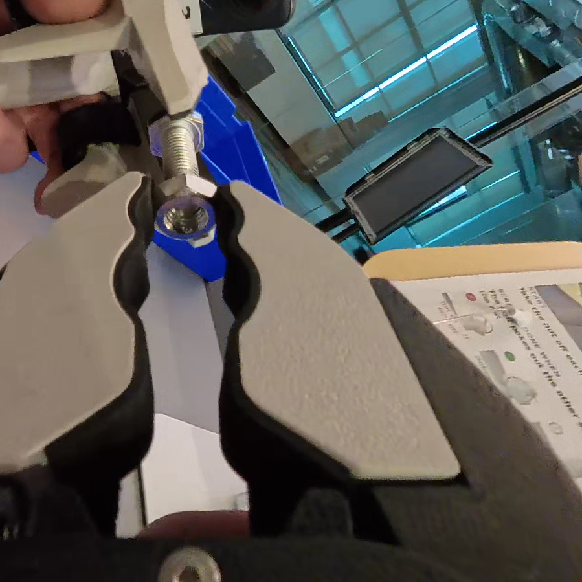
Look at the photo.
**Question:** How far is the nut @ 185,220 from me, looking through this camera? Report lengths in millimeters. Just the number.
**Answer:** 128

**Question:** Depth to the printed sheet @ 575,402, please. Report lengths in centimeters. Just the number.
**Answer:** 34.1

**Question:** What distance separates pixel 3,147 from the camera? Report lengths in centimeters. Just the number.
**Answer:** 17.8

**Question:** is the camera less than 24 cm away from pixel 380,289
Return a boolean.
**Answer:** True

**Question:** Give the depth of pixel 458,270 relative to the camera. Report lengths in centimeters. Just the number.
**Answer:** 38.0

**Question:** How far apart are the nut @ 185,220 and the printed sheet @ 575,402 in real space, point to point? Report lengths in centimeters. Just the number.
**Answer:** 28.7

